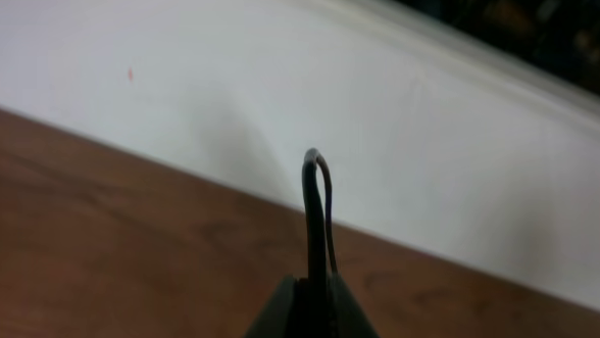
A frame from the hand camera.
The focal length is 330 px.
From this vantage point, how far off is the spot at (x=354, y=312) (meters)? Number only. 0.070
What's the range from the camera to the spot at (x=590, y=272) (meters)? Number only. 0.629
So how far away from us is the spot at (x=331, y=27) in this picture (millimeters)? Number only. 385
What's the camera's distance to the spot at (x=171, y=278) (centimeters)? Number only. 48.3
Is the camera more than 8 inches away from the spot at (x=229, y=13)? Yes.
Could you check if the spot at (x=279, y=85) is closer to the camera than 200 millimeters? No.
